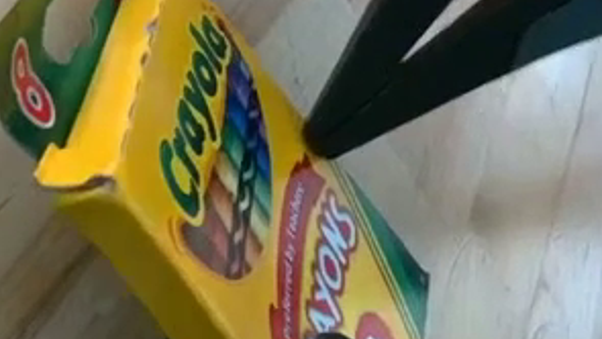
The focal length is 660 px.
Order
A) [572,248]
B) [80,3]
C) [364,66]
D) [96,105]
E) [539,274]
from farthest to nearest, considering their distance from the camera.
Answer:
[572,248] → [539,274] → [364,66] → [80,3] → [96,105]

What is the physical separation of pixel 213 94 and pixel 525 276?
0.151 metres

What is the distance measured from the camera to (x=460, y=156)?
0.209m

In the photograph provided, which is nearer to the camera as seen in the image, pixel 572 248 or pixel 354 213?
pixel 354 213

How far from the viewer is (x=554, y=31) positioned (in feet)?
0.423

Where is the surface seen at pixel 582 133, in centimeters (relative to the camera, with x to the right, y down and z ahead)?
(11.5, -1.4, 29.8)

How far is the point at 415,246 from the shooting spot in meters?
0.178

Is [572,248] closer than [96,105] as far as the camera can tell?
No

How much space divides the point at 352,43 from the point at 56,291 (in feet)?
0.240

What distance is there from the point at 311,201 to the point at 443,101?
0.103 feet

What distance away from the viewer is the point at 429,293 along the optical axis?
0.179 m

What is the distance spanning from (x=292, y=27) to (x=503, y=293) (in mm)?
108

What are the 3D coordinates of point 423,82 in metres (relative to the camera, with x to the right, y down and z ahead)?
(0.022, -0.016, 0.132)

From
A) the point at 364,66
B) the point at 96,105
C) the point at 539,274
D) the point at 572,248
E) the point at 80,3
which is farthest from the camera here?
the point at 572,248

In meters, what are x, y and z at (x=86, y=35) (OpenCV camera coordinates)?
(-0.036, -0.023, 0.110)

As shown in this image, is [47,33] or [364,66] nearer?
[47,33]

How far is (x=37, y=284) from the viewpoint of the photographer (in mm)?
94

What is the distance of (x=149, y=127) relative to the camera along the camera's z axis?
0.091m

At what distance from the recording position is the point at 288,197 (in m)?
0.121

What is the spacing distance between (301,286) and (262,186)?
0.060ft

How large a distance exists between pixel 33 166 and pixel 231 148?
32mm

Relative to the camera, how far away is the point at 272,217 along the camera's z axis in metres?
0.113

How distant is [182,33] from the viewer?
0.111 m
